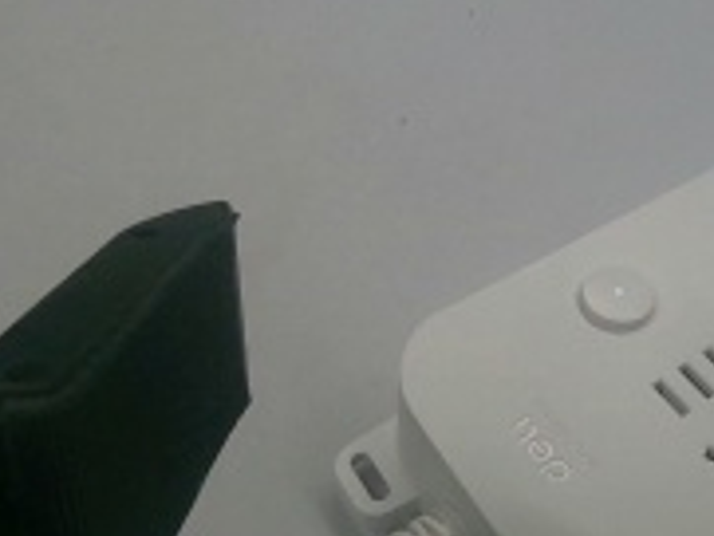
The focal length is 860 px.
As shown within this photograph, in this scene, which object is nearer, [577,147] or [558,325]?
[558,325]

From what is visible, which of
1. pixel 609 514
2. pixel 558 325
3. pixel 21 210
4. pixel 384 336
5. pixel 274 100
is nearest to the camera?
pixel 609 514

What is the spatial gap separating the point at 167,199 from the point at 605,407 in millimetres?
131

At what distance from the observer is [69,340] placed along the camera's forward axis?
0.072m

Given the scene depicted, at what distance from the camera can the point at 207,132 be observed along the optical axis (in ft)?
0.809

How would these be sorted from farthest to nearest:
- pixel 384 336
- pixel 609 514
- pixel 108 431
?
1. pixel 384 336
2. pixel 609 514
3. pixel 108 431

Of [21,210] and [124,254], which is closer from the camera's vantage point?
[124,254]

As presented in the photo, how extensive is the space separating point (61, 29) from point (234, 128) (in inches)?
3.06

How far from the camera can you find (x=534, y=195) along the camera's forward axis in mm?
224

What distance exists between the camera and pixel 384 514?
0.525ft

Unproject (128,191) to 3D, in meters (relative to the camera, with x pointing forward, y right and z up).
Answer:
(0.233, -0.058, 0.021)

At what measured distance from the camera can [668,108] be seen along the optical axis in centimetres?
24.3

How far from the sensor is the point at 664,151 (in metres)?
0.232

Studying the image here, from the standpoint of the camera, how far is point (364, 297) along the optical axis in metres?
0.205

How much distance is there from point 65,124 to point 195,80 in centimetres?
3.8

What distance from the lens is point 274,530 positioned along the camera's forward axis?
17.1 centimetres

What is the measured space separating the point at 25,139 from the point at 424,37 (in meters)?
0.120

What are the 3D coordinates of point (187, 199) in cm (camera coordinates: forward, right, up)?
(22.9, -4.3, 1.8)

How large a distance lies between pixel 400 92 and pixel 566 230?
0.071 meters

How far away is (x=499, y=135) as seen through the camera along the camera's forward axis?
0.239 m

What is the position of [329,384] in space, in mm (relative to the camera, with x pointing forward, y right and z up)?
(190, -5, -25)

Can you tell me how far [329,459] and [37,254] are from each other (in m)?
0.092
